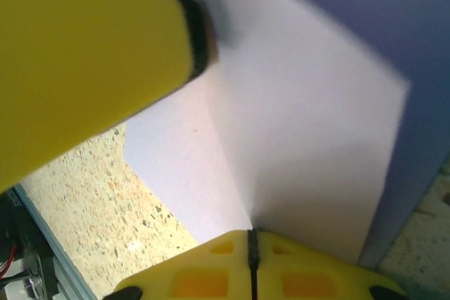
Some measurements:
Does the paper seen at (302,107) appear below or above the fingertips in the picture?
above
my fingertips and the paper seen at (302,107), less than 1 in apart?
no
